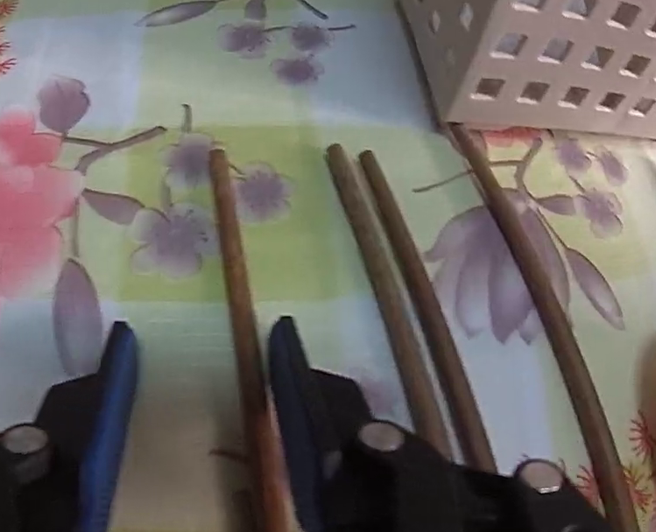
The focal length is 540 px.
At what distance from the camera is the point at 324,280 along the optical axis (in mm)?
145

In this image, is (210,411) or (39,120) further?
(39,120)

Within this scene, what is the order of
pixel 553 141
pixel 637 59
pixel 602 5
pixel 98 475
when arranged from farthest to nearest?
pixel 553 141, pixel 637 59, pixel 602 5, pixel 98 475

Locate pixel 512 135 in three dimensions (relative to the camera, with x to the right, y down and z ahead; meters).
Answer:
(0.067, -0.044, 0.180)

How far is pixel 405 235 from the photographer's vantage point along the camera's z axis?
151 millimetres

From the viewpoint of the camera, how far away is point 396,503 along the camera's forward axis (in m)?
0.07

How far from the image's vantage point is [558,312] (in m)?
0.15

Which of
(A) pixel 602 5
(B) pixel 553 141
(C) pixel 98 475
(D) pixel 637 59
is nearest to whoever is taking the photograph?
(C) pixel 98 475

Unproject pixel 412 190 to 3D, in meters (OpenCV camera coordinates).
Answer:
(0.026, -0.022, 0.162)

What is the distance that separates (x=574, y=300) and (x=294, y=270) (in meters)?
0.09

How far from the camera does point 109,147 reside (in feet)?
0.50

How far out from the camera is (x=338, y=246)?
15.0cm

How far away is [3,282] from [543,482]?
136 mm

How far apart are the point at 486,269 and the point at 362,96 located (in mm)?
70

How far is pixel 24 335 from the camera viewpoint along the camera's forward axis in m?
0.12

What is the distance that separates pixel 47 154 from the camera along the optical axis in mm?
147

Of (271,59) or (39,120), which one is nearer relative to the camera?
(39,120)

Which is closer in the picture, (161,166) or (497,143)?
(161,166)

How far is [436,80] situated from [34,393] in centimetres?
15.2

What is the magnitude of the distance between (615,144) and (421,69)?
84mm

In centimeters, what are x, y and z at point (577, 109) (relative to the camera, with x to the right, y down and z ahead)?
(8.8, -4.9, 16.6)

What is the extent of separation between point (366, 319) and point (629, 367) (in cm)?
8.9

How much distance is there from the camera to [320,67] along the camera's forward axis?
0.18m
